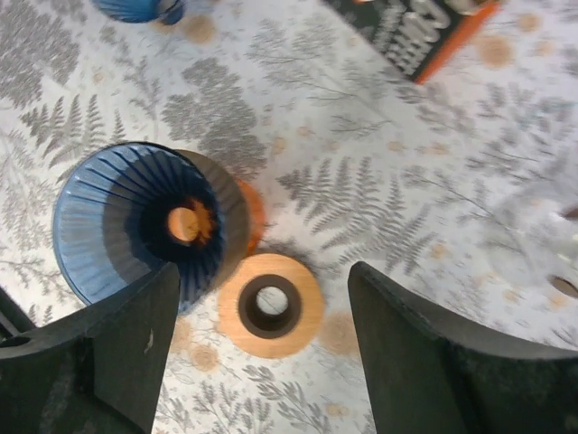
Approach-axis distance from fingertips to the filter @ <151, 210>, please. 8.9 cm
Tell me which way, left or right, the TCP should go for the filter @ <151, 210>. left
